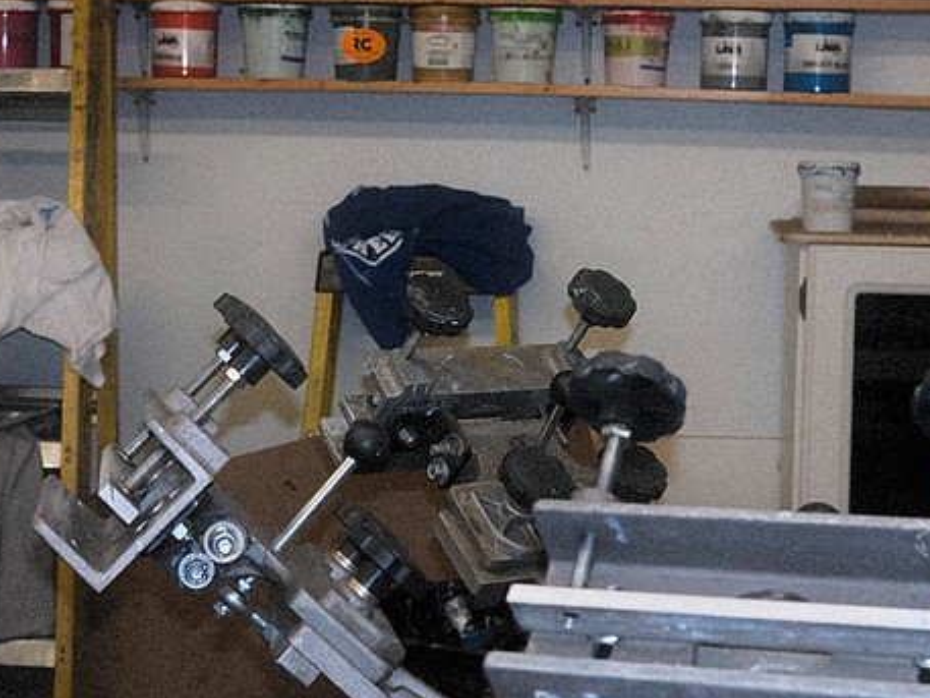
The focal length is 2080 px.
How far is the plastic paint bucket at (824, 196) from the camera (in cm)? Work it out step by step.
Endpoints: (828, 160), (828, 233)
True size ≈ 13.5 cm
Size in the image = 233 - 160 = 73 px
Depth = focal length · true size / size in the image = 2080 · 13.5 / 73 = 384.7 cm
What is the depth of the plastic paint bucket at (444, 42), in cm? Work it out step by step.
Endpoints: (444, 3), (444, 81)
True size ≈ 14.7 cm
Size in the image = 81 - 3 = 78 px
Depth = focal length · true size / size in the image = 2080 · 14.7 / 78 = 392.0 cm
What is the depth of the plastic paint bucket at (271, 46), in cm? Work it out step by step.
Endpoints: (275, 4), (275, 79)
True size ≈ 14.3 cm
Size in the image = 79 - 4 = 75 px
Depth = focal length · true size / size in the image = 2080 · 14.3 / 75 = 396.6 cm
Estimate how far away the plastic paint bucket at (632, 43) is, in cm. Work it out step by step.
Endpoints: (637, 9), (637, 87)
True size ≈ 14.7 cm
Size in the image = 87 - 9 = 78 px
Depth = focal length · true size / size in the image = 2080 · 14.7 / 78 = 392.0 cm
